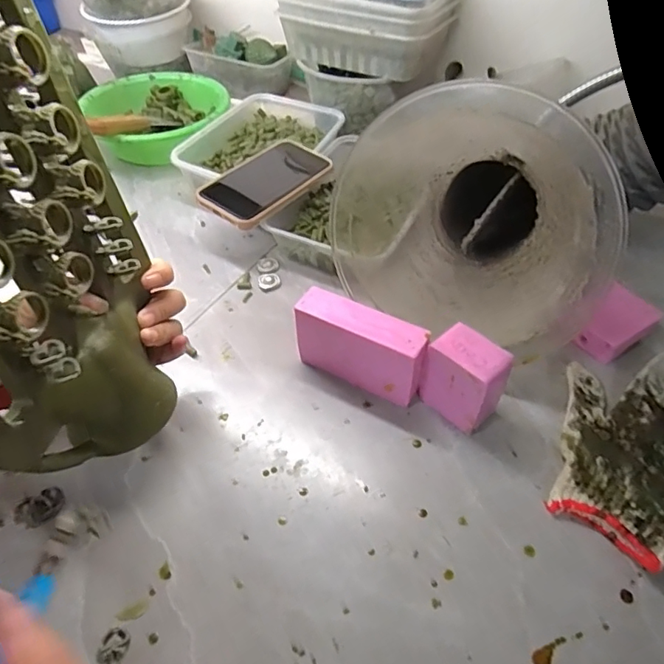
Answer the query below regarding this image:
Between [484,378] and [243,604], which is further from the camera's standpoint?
[484,378]

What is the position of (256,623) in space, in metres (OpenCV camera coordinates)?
(-0.047, 0.181, 0.312)

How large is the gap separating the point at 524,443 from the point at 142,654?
0.302 m

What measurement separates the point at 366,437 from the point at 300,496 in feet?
0.235

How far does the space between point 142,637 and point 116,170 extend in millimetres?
578

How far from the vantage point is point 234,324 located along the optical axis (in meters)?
0.490

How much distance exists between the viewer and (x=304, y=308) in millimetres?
405

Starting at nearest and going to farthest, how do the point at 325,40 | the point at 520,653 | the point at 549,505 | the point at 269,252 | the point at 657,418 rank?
1. the point at 520,653
2. the point at 549,505
3. the point at 657,418
4. the point at 269,252
5. the point at 325,40

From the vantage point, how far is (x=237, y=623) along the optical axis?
312mm

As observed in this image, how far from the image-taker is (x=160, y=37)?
0.775 metres

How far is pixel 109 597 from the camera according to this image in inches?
12.69

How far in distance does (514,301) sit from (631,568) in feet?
0.698

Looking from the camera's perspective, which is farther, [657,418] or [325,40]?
[325,40]

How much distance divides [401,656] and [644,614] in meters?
0.156

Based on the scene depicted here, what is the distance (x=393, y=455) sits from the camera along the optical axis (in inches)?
15.41

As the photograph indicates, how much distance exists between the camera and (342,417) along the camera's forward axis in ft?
1.365

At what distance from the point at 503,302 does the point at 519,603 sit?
9.23 inches

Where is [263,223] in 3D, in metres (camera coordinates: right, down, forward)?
(-0.069, -0.111, 0.510)

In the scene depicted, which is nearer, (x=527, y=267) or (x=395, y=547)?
(x=395, y=547)

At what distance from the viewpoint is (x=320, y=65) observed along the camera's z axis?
67.1cm

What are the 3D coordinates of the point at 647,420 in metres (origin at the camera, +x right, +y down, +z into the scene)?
(0.251, 0.071, 0.399)

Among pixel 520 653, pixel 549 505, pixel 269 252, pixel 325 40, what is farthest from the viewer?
pixel 325 40

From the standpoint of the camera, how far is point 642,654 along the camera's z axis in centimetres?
29.9
